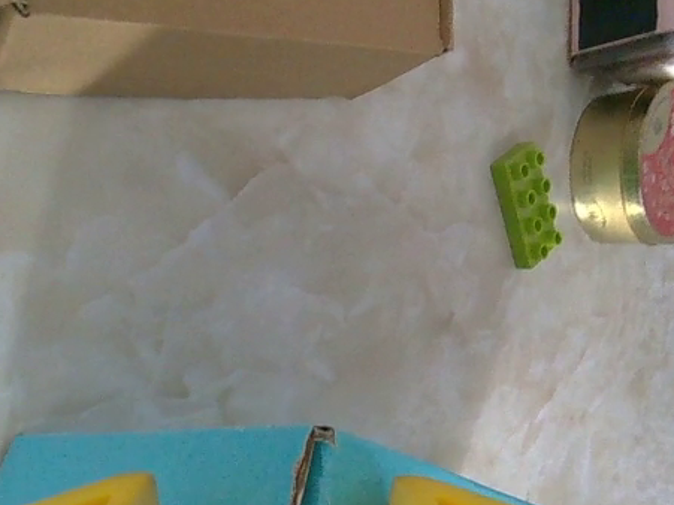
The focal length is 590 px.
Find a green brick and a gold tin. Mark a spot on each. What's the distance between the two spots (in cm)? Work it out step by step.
Green brick: pixel (522, 184), depth ~ 31.5 cm
Gold tin: pixel (638, 151), depth ~ 32.8 cm
Gap in the image plane ~ 7.6 cm
Depth gap = 32.8 - 31.5 = 1.3 cm
Straight-line distance = sqrt(gap in the image plane**2 + depth gap**2) = sqrt(7.6**2 + 1.3**2) = 7.7 cm
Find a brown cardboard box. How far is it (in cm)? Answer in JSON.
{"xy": [186, 12], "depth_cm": 14.9}
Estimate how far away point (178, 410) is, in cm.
21.3
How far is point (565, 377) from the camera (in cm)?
37.6
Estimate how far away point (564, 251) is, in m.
0.364
